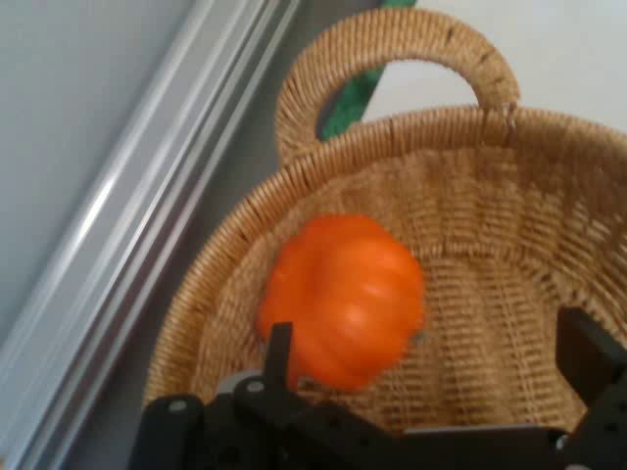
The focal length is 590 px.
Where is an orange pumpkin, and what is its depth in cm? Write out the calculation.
Pixel: (344, 299)
Opposite edges: (283, 247), (393, 364)
Size in pixels = sqrt((393 - 283)**2 + (364 - 247)**2) = 161 px
Actual size ~ 8.0 cm
Depth = focal length * actual size / size in pixels = 590 * 8.0 / 161 = 29.3 cm
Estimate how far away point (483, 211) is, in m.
0.313
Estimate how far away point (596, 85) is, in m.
0.349
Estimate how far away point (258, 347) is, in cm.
30.4
